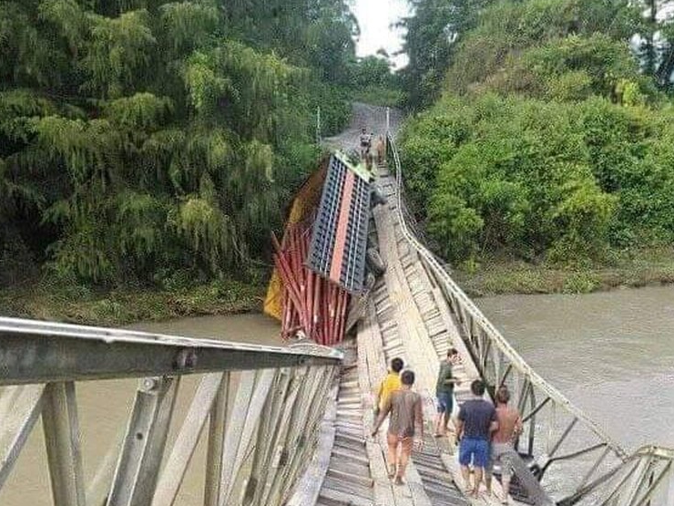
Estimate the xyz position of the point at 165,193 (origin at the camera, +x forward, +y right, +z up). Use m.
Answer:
(13.89, -3.57, 1.23)

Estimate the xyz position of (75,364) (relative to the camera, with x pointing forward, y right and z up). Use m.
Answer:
(1.23, -0.48, -0.21)

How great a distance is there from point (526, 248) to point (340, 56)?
18.7 metres

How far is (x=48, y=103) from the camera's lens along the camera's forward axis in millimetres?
12661

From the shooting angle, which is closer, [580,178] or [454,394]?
[454,394]

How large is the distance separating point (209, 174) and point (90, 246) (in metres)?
2.76

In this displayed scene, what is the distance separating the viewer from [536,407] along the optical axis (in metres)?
7.36

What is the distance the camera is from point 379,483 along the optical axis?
5045mm

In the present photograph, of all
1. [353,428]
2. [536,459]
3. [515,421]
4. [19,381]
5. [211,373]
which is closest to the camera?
[19,381]

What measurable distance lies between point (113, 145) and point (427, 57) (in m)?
21.4

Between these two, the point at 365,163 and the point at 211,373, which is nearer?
the point at 211,373

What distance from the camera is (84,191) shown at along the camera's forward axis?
13.2 meters

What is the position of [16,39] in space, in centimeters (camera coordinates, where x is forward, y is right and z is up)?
(1229, -589, 392)

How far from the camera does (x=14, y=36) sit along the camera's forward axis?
12.3 metres

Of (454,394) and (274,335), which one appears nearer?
(454,394)

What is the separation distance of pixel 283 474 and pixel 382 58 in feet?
131

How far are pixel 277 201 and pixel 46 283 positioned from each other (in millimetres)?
5026

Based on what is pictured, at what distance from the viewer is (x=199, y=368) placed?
1.86 meters

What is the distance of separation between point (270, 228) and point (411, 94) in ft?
64.7

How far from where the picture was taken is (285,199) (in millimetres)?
16033

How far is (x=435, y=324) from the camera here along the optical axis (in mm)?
9859

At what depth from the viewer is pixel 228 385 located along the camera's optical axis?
2.16 metres

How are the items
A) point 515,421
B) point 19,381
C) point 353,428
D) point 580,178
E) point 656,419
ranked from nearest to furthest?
point 19,381
point 515,421
point 353,428
point 656,419
point 580,178
